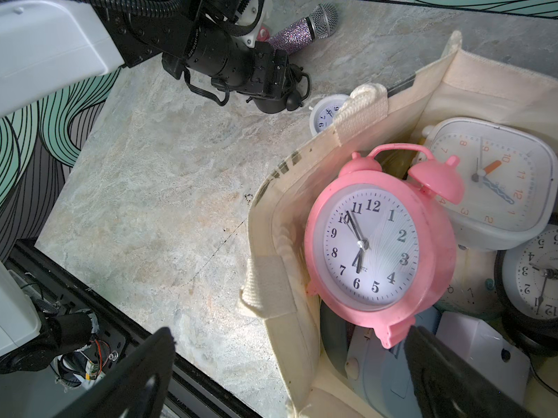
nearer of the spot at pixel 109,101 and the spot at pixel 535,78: The spot at pixel 535,78
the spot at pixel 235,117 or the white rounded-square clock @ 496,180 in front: The white rounded-square clock @ 496,180
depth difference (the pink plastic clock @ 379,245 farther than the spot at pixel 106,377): 9.9 cm
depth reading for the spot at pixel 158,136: 53.0 cm
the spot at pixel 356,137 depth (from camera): 18.1 cm
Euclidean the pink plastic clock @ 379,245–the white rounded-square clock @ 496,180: 10.8 cm
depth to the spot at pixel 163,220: 48.4 cm
